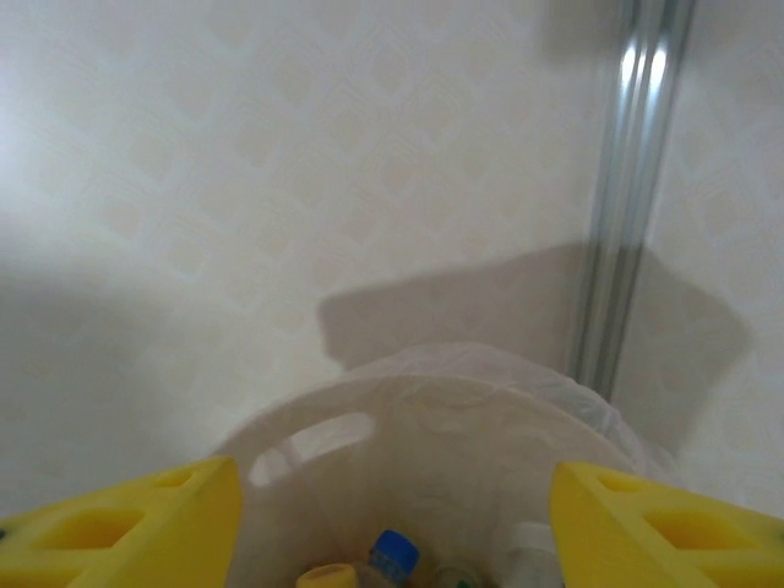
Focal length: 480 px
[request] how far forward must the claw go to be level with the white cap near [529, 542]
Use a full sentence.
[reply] The approach-axis offset between the TCP and the white cap near [529, 542] is 17.4cm.
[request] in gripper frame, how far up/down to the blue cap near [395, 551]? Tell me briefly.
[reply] The gripper should go 20.9cm down.
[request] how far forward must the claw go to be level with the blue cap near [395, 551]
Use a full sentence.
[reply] The approach-axis offset between the TCP and the blue cap near [395, 551] is 14.5cm.
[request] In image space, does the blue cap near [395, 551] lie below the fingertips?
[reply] Yes.
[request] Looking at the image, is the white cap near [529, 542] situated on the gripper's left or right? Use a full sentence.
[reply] In this image, the white cap near [529, 542] sits on the gripper's right.
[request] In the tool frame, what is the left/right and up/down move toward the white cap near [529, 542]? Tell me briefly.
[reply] Go 9.8cm right and 23.5cm down.
